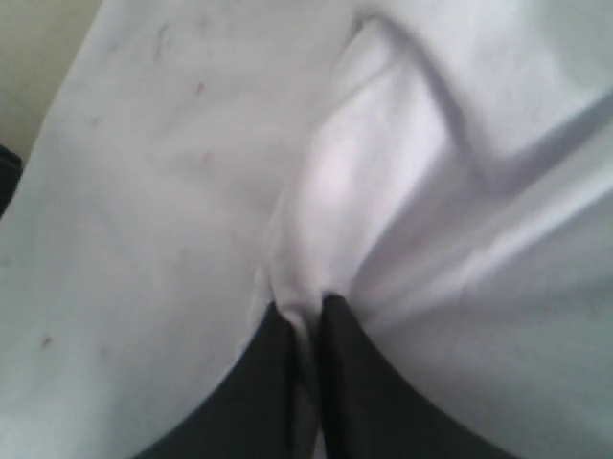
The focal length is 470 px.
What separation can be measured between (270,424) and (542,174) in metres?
0.104

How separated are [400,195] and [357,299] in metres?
0.033

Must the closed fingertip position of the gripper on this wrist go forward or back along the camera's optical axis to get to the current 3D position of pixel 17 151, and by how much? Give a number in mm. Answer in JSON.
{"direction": "forward", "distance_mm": 45}

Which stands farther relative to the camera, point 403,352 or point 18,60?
point 18,60

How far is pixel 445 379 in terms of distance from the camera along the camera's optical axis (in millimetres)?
126

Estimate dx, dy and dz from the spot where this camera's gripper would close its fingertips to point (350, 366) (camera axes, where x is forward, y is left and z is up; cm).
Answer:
(-3.6, -0.6, 0.6)

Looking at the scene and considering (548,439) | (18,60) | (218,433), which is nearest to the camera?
(218,433)

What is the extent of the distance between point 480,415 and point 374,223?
5.7 centimetres

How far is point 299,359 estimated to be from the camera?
0.087 m

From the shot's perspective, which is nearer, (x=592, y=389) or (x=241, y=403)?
(x=241, y=403)

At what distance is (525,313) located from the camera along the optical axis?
126 mm

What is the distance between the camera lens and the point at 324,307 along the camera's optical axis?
0.110 meters

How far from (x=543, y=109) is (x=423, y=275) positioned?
0.058 m

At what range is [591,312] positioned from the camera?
0.405 ft

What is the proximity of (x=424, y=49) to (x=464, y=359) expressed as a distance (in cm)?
9.0

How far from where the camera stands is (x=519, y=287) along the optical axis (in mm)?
127

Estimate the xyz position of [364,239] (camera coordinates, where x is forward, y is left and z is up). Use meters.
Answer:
(0.137, -0.017, -0.009)

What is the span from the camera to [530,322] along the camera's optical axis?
0.125m

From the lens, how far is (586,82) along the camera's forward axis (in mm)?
134

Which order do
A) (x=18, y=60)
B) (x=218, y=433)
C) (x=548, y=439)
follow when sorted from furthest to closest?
(x=18, y=60), (x=548, y=439), (x=218, y=433)

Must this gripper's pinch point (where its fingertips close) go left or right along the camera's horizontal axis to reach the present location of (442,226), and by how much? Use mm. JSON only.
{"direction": "right", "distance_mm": 37}

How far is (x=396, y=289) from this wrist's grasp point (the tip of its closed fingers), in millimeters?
29

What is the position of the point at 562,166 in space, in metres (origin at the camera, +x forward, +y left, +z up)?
(0.131, -0.071, 0.012)

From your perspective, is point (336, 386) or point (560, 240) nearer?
point (336, 386)

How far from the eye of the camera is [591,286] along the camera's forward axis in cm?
12.4

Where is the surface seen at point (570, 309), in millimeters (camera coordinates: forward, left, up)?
(124, -69, -26)

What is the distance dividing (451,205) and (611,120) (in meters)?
0.049
